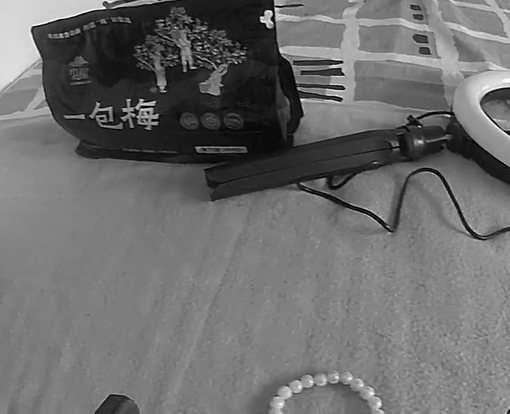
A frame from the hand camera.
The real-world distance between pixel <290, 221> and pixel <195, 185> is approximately 9.6 centimeters.
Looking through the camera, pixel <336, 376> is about 23.6 centimeters away.
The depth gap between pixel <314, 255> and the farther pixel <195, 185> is 7.3 centimeters.
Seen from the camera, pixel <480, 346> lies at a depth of 23.9 centimeters.
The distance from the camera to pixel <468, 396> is 21.6 centimeters.
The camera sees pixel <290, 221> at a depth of 33.5 centimeters.
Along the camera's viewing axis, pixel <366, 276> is 29.0 centimeters out.
